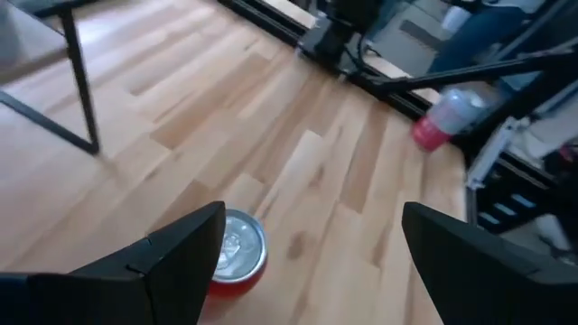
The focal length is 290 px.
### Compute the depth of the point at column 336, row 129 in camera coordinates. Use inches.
20.4 inches.

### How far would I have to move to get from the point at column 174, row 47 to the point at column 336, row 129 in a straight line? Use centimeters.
Approximately 31.0 centimeters.

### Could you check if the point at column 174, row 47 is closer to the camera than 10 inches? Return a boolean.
False

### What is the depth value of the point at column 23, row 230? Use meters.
Depth: 0.267 meters.

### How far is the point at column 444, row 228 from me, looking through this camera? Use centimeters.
Approximately 8.2 centimeters.

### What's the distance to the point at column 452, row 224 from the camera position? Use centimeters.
8.4 centimeters.

